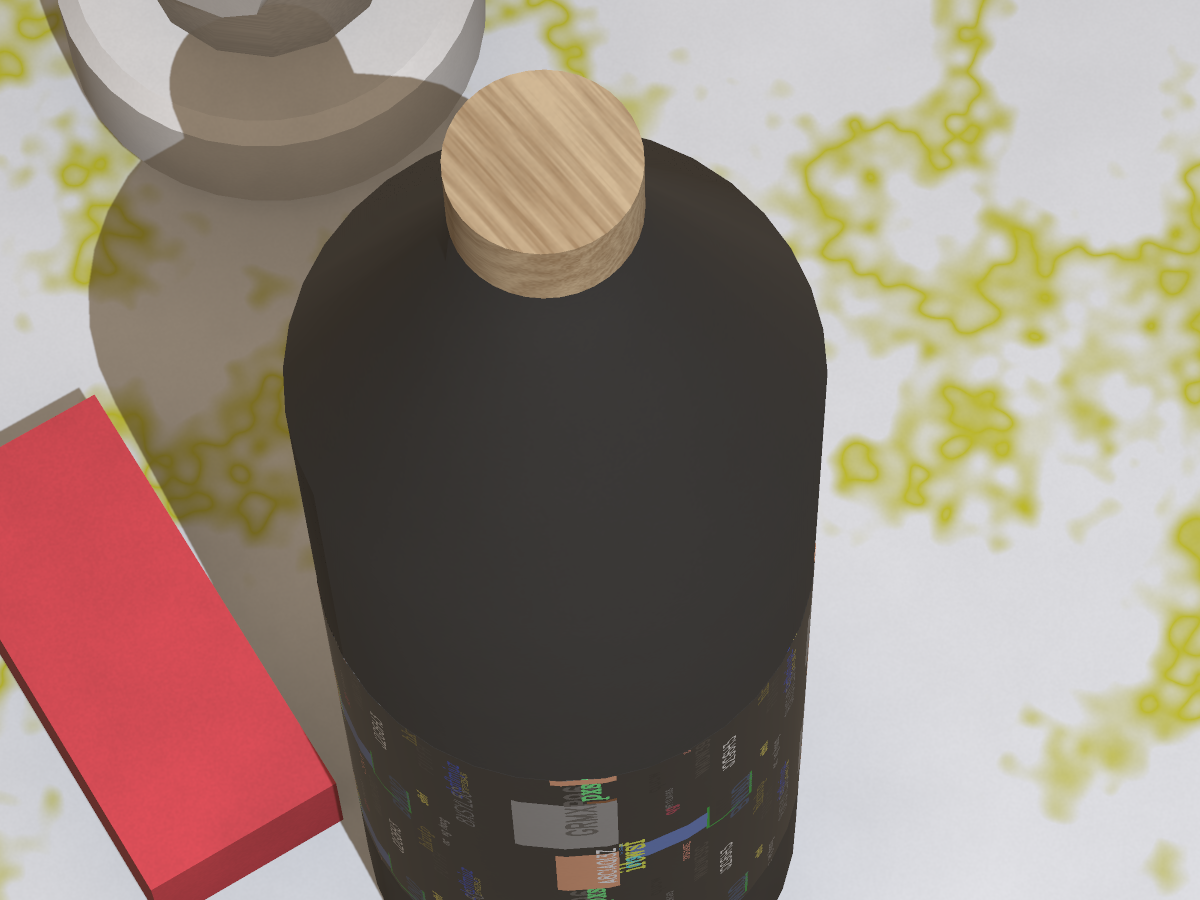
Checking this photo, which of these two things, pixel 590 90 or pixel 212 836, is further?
pixel 212 836

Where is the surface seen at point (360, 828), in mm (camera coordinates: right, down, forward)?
(-49, 77, 1019)

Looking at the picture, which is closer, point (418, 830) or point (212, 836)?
point (418, 830)

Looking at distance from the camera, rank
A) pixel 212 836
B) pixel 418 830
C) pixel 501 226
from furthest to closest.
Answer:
pixel 212 836 > pixel 418 830 > pixel 501 226

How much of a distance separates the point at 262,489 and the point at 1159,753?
0.20 m

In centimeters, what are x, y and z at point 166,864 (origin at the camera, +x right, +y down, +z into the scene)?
(-8.6, 8.3, 99.2)

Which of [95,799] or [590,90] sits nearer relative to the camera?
[590,90]

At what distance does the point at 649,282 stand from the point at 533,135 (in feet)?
0.11

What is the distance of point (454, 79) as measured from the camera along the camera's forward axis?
3.495ft

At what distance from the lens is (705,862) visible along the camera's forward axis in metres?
0.93

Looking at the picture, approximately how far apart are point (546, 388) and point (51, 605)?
0.28 m

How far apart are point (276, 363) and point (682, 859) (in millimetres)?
189

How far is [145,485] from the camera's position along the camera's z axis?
102.2 cm

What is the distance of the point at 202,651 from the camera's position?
1.01 meters

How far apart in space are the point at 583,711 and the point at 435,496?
0.216 ft

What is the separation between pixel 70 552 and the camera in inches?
40.04

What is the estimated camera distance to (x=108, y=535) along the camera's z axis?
3.341 feet

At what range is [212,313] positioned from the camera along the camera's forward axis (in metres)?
1.06

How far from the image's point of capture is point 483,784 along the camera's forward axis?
0.87m

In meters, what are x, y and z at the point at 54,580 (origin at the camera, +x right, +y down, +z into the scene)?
(-0.111, 0.027, 1.015)

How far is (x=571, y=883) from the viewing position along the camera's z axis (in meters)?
0.91

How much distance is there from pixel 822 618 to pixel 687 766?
170 mm

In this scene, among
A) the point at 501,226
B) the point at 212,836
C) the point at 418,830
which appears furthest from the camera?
the point at 212,836
